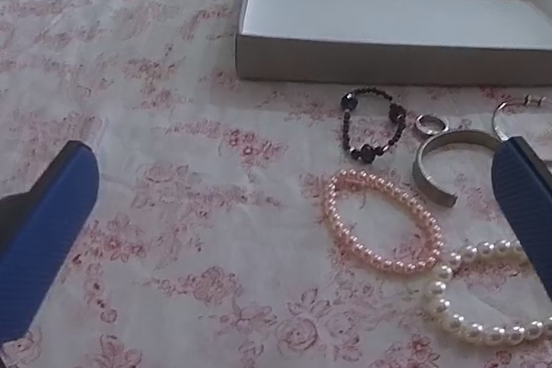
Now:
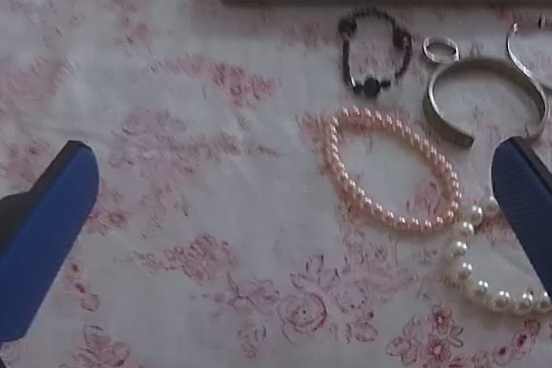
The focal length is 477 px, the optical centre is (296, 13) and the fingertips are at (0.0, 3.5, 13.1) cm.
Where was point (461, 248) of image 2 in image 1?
[439, 287]
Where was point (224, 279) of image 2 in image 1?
[230, 304]
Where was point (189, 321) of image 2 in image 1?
[195, 336]
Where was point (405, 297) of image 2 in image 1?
[387, 327]
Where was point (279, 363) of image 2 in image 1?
out of view
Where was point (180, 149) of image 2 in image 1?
[196, 197]
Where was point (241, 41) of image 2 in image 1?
[254, 111]
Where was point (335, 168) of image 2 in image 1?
[331, 218]
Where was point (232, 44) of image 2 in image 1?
[246, 113]
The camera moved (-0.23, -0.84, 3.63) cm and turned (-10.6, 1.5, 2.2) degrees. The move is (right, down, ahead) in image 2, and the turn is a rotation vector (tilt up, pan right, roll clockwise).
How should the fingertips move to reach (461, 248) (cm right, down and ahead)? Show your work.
Same point in image 1: (439, 287)
Lens distortion: too large to triangulate
Depth by eye ≈ 15.9 cm
Right of the camera ≈ 6.3 cm
Down from the camera ≈ 9.0 cm
From the fingertips = (right, down, depth) − fingertips = (6.3, 9.0, 15.9) − (0.0, 3.5, 13.1) = (6.3, 5.5, 2.8) cm
If I closed now, would that point be between the fingertips? no
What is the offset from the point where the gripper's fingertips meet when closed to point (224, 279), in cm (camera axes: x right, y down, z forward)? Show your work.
Same point in image 1: (230, 304)
Lens distortion: too large to triangulate
Depth by eye ≈ 15.4 cm
Right of the camera ≈ -2.6 cm
Down from the camera ≈ 9.7 cm
From the fingertips = (right, down, depth) − fingertips = (-2.6, 9.7, 15.4) − (0.0, 3.5, 13.1) = (-2.6, 6.2, 2.3) cm
If I closed now, would that point be between the fingertips? no
